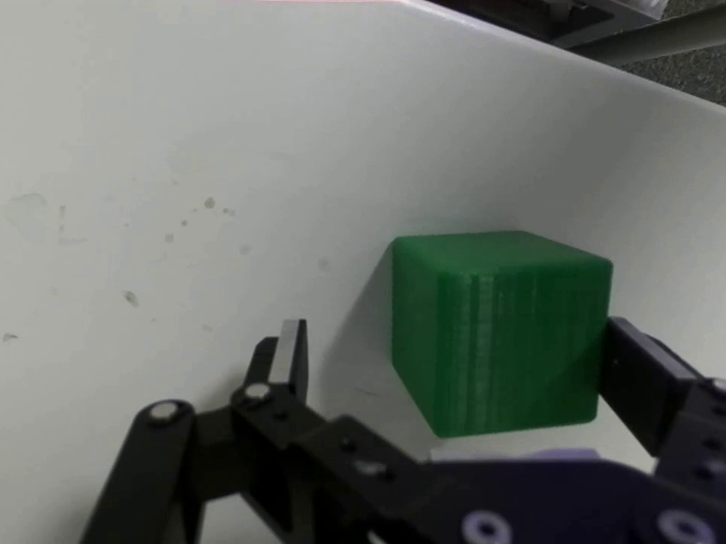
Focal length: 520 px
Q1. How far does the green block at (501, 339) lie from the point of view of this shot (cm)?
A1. 14.6 centimetres

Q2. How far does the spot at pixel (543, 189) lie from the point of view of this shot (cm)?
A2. 18.8 centimetres

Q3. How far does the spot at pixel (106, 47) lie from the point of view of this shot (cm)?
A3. 15.1 centimetres

